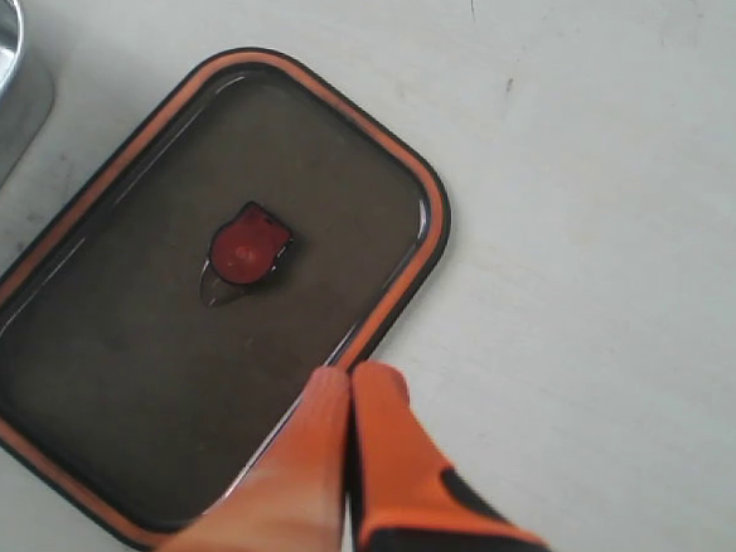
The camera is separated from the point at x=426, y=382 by 30.9 centimetres.
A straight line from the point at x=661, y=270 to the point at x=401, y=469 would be 28.9 centimetres long.
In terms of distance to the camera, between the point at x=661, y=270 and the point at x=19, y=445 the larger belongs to the point at x=661, y=270.
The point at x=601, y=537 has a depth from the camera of 30.9 centimetres.
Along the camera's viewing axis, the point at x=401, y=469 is 8.2 centimetres out.
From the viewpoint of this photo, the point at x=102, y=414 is 28.9 centimetres away.
